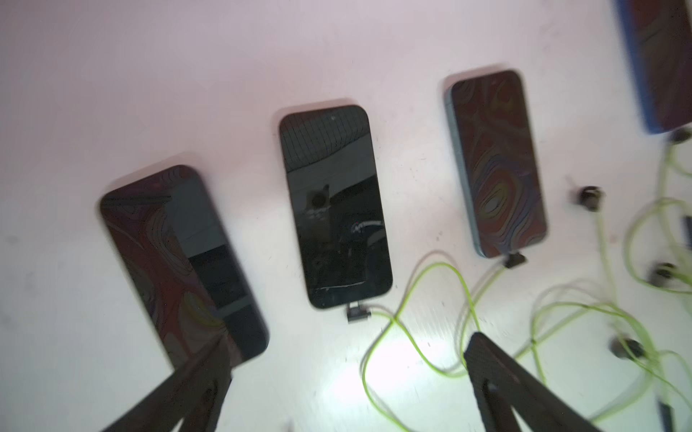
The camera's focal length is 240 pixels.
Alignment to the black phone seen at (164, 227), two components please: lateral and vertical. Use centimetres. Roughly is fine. left by 13 centimeters / up by 0 centimeters
